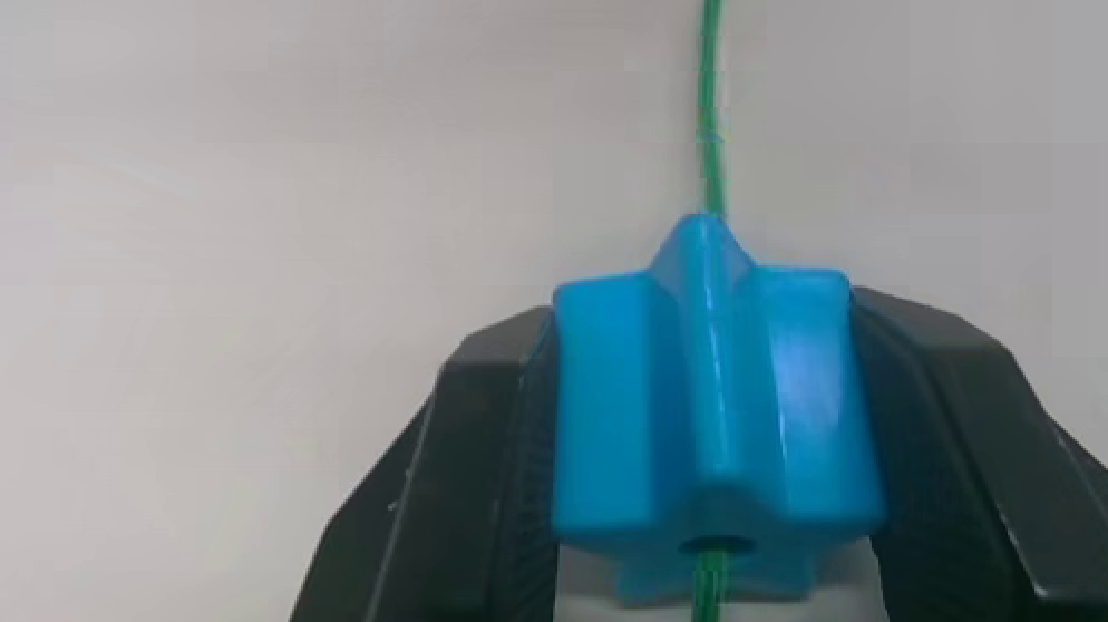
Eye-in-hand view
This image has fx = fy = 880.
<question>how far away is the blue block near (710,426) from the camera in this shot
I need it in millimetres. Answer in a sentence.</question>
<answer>The blue block near (710,426) appears at a camera distance of 76 mm.</answer>
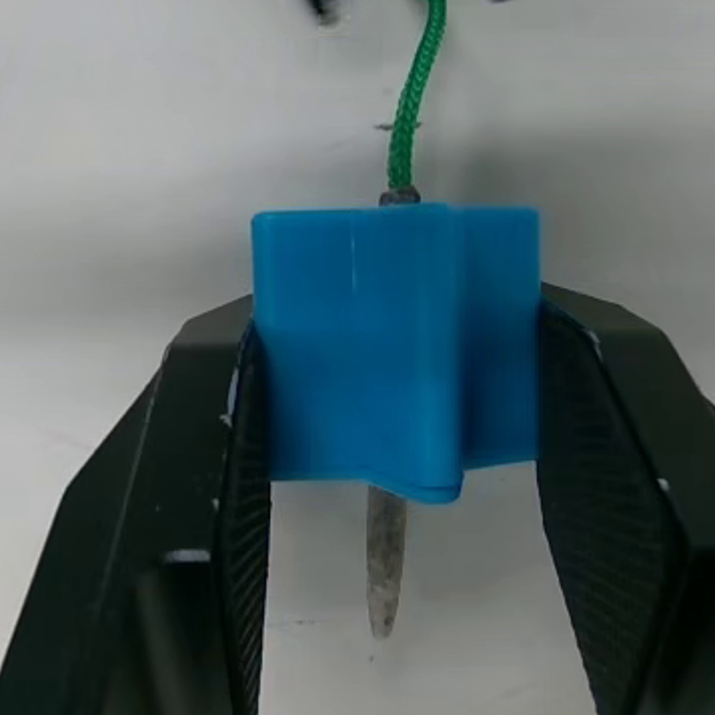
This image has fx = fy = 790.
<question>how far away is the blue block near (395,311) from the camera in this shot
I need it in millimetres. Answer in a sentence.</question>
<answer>The blue block near (395,311) appears at a camera distance of 79 mm.</answer>
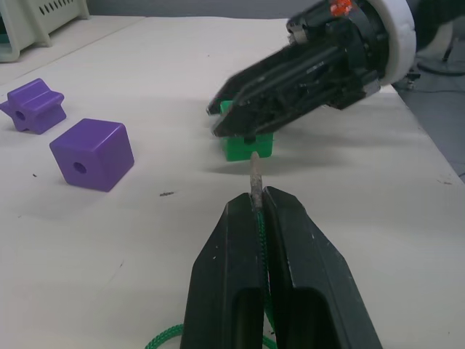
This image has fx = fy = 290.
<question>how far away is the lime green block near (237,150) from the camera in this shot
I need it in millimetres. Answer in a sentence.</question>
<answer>The lime green block near (237,150) appears at a camera distance of 177 mm.</answer>
